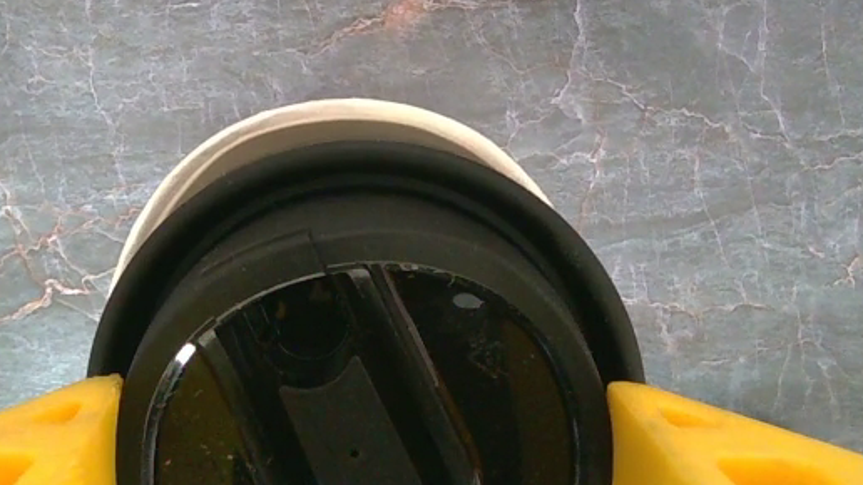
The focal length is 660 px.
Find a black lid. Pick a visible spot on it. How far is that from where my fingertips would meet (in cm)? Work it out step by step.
Where the fingertips would meet: pixel (375, 417), depth ≈ 9.3 cm
Black lid: pixel (368, 343), depth ≈ 8.9 cm
Ahead = object depth - fingertip depth = 8.9 - 9.3 = -0.4 cm
Right of the fingertips ≈ -0.1 cm
Down from the fingertips ≈ -1.2 cm
Distance = √(ahead² + right² + down²) = √((-0.4)² + (-0.1)² + (-1.2)²) = 1.3 cm
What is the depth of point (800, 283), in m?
0.242
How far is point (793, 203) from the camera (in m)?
0.241
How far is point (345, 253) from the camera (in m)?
0.084
